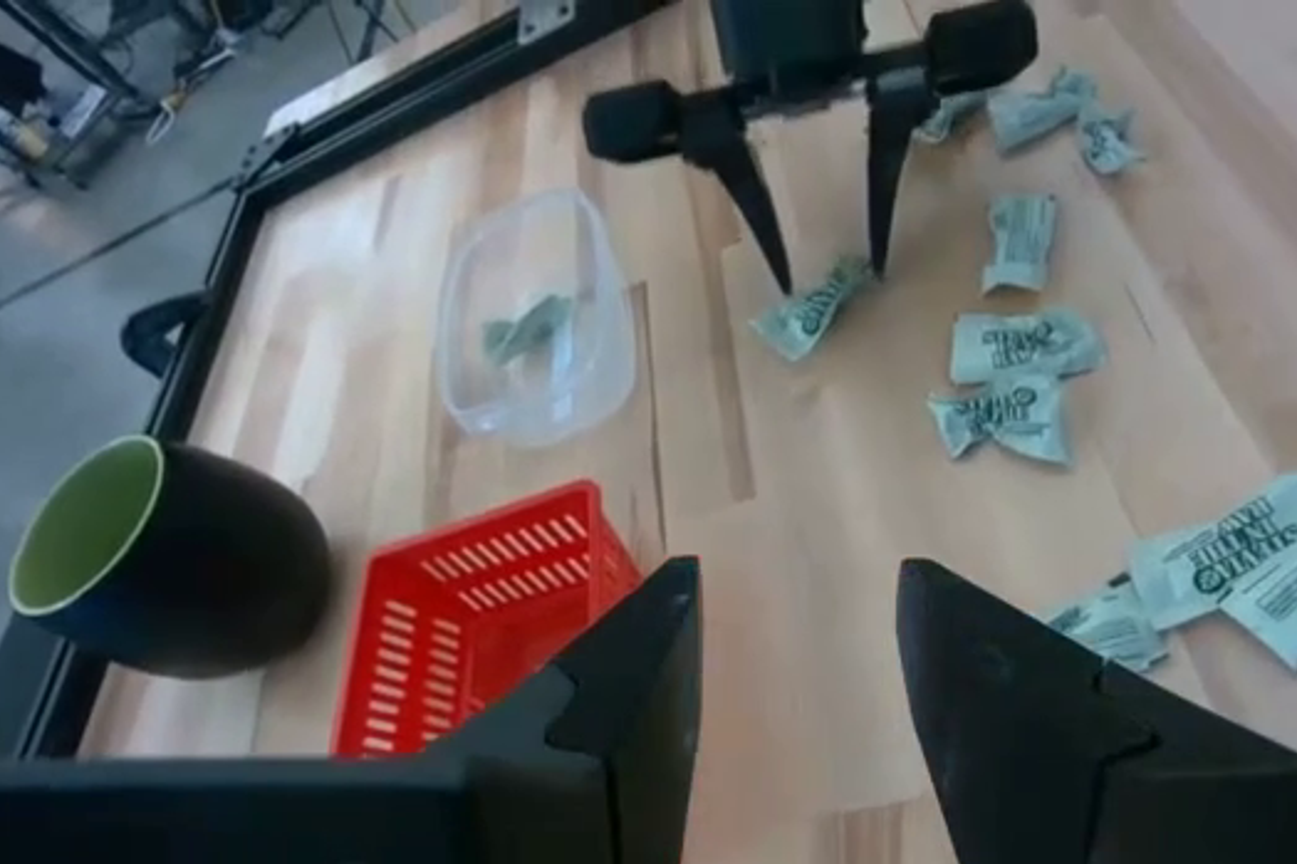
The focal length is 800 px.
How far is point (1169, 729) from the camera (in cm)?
6.2
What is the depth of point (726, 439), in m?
0.361
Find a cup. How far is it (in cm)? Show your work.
Pixel: (169, 570)
Edge pixels: (136, 666), (220, 457)
Span in the image = √((220 - 136)² + (666 - 457)²) = 225 px
Real span ≈ 9.6 cm
Distance = focal length × real span / span in the image = 800 × 9.6 / 225 = 34.1 cm
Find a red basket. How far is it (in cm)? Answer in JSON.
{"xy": [488, 590], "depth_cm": 34.5}
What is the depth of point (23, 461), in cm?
245.8
